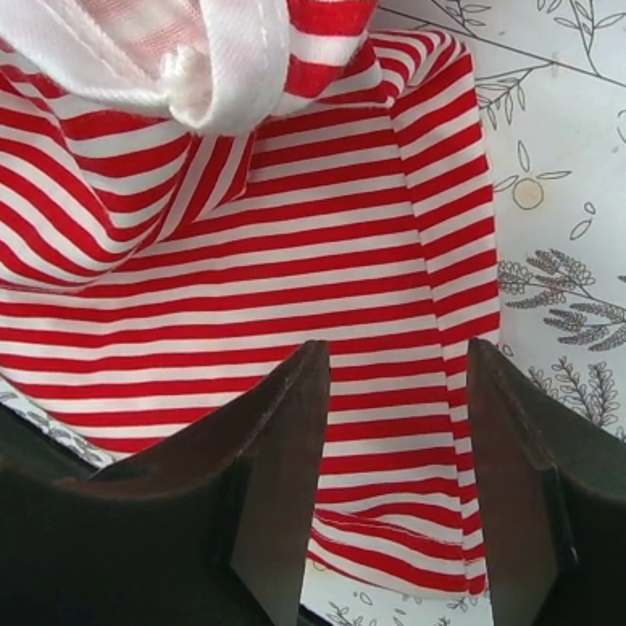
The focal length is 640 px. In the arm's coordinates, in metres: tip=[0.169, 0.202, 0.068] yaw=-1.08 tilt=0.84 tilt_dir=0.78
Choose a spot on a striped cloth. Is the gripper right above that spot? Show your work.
Striped cloth: at (228, 258)
Spot straight below the gripper: (445, 325)
Error right in the picture ~ -0.076 m
Error up in the picture ~ 0.019 m
Picture right, in the arm's axes = (cos(yaw), sin(yaw)) = (cos(-1.08), sin(-1.08)) = (0.471, -0.882)
Picture up, in the arm's axes = (-sin(yaw), cos(yaw)) = (0.882, 0.471)
Move = error right * picture right + error up * picture up = -0.076 * (0.471, -0.882) + 0.019 * (0.882, 0.471) = (-0.019, 0.076) m
New position = tip + move = (0.169, 0.202) + (-0.019, 0.076) = (0.150, 0.278) m
Length of the move = sqrt((-0.019)**2 + 0.076**2) = 0.078 m
Lined up (within 0.02 m)? 0.078 >= 0.02, so no
